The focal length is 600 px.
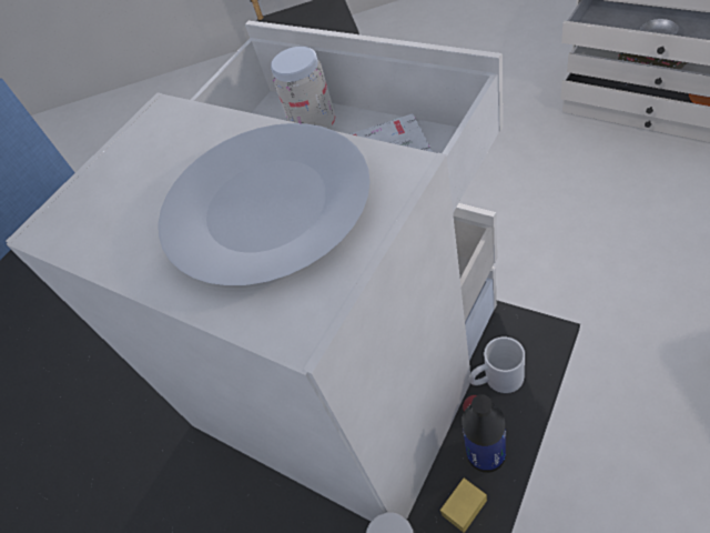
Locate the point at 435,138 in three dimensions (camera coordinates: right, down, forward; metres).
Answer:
(0.123, -0.195, 0.918)

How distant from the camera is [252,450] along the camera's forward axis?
1.060m

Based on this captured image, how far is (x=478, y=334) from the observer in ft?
3.796

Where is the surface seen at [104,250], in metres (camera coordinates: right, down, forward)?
(-0.296, -0.019, 0.711)

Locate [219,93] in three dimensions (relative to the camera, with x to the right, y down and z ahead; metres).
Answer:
(-0.220, -0.279, 0.972)

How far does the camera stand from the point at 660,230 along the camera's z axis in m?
2.249

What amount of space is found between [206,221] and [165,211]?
0.169 ft

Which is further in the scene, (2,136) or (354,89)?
(2,136)

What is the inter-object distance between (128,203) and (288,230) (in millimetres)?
233

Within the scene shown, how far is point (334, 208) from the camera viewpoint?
0.664 m

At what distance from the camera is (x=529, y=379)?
111.4cm

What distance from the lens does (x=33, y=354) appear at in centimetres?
139.2

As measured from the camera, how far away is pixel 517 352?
1095 millimetres

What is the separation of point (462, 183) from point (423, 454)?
0.451 m

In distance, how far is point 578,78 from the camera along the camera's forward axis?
2.691 metres

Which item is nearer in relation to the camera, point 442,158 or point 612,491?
point 442,158

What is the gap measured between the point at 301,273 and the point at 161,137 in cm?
34.2

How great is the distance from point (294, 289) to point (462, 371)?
525mm

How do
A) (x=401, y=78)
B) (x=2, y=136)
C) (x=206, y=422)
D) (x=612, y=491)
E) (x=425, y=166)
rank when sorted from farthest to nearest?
1. (x=612, y=491)
2. (x=2, y=136)
3. (x=206, y=422)
4. (x=401, y=78)
5. (x=425, y=166)

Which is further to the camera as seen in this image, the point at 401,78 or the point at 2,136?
the point at 2,136

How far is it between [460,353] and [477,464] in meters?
0.188

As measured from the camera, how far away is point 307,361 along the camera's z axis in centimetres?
56.2

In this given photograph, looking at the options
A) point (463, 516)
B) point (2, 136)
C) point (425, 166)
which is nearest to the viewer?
point (425, 166)
